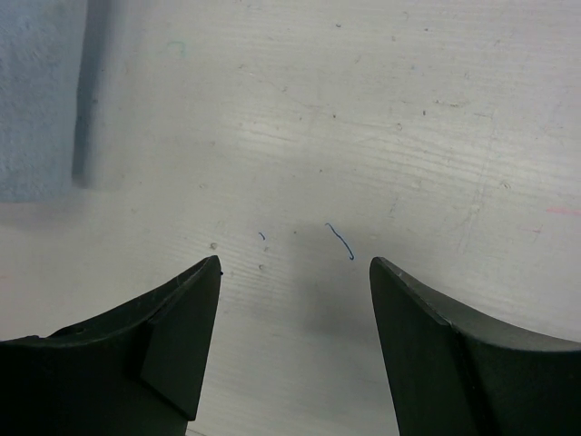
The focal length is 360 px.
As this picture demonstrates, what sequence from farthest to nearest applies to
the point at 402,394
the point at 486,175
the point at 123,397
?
the point at 486,175
the point at 402,394
the point at 123,397

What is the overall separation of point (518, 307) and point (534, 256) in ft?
0.084

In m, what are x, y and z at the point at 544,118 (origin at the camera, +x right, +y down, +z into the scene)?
(0.117, -0.050, 0.167)

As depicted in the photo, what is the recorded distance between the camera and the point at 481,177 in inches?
6.87

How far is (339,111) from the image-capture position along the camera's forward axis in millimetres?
190

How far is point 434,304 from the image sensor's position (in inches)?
3.69

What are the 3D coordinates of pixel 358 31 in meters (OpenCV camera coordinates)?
(0.032, -0.101, 0.187)

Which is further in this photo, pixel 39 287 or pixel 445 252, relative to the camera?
pixel 39 287

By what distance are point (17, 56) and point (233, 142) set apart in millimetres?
115

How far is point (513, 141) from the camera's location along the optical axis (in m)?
0.171

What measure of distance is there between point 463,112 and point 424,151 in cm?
2.6

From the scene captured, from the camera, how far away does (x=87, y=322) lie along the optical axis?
8.3 cm

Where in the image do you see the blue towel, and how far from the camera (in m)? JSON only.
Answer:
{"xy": [36, 100], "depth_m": 0.188}

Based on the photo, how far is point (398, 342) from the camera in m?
0.109

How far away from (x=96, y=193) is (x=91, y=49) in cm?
9.3

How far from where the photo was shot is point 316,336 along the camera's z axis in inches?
7.73

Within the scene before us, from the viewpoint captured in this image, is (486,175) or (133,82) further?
(133,82)

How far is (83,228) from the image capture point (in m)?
0.231
